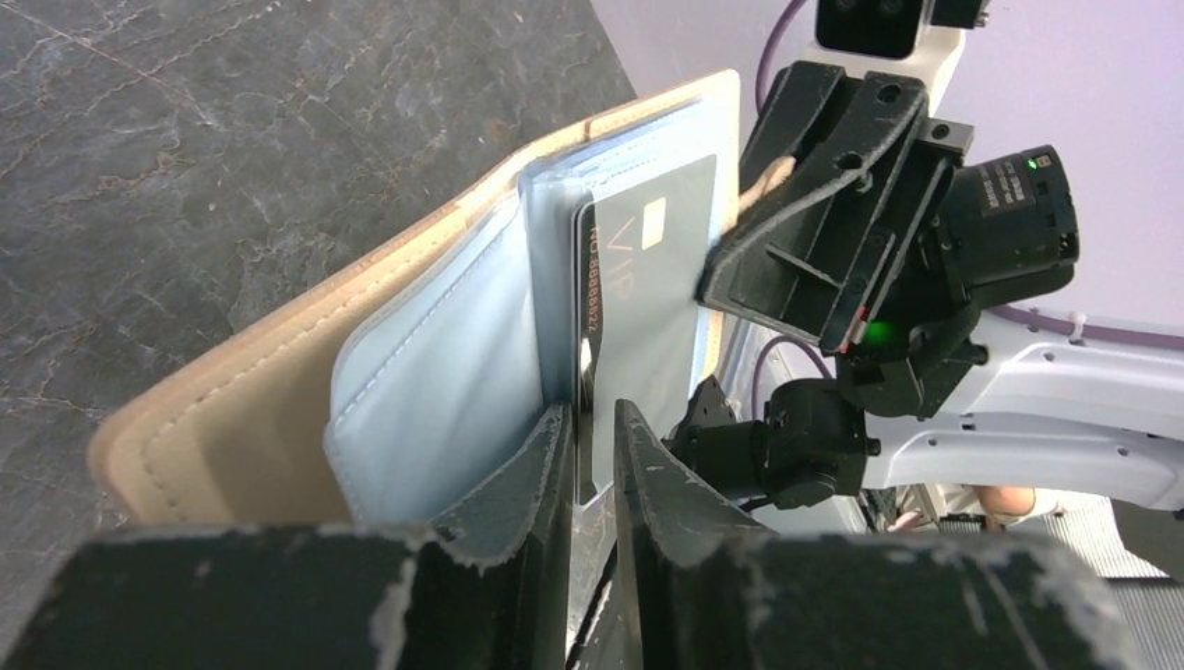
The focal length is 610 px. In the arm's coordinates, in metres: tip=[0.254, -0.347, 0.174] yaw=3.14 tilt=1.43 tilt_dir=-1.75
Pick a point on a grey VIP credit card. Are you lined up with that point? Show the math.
Grey VIP credit card: at (649, 279)
Where the gripper would land if lowered vertically: (272, 498)
Offset right in the image ≈ -0.003 m
Offset up in the image ≈ 0.029 m
Image right, in the arm's axes = (cos(yaw), sin(yaw)) = (cos(3.14), sin(3.14)) = (-1.000, 0.002)
Image up, in the arm's axes = (-sin(yaw), cos(yaw)) = (-0.002, -1.000)
Move = offset right * image right + offset up * image up = -0.003 * (-1.000, 0.002) + 0.029 * (-0.002, -1.000) = (0.003, -0.029) m
New position = tip + move = (0.254, -0.347) + (0.003, -0.029) = (0.257, -0.376) m
Distance to move = sqrt(0.003^2 + (-0.029)^2) = 0.029 m
Lined up (within 0.02 m)? 0.029 >= 0.02, so no
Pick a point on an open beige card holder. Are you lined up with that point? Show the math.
Open beige card holder: at (253, 405)
Where the gripper would land if lowered vertically: (272, 498)
Offset right in the image ≈ -0.077 m
Offset up in the image ≈ -0.019 m (as if seen from straight overhead; perspective puts the point's pixel above the landing spot)
Image right, in the arm's axes = (cos(yaw), sin(yaw)) = (cos(3.14), sin(3.14)) = (-1.000, 0.002)
Image up, in the arm's axes = (-sin(yaw), cos(yaw)) = (-0.002, -1.000)
Move = offset right * image right + offset up * image up = -0.077 * (-1.000, 0.002) + (-0.019) * (-0.002, -1.000) = (0.077, 0.019) m
New position = tip + move = (0.254, -0.347) + (0.077, 0.019) = (0.331, -0.328) m
Distance to move = sqrt(0.077^2 + 0.019^2) = 0.079 m
Lined up (within 0.02 m)? 0.079 >= 0.02, so no
